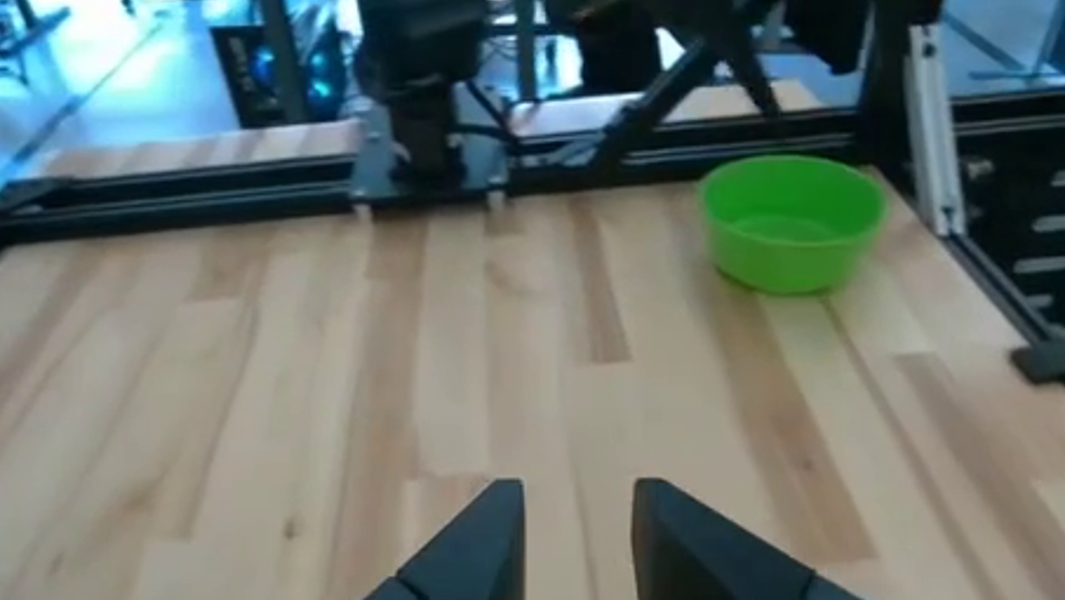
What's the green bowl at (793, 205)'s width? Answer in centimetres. 11.4 cm
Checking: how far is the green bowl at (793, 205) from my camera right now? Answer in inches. 21.4 in
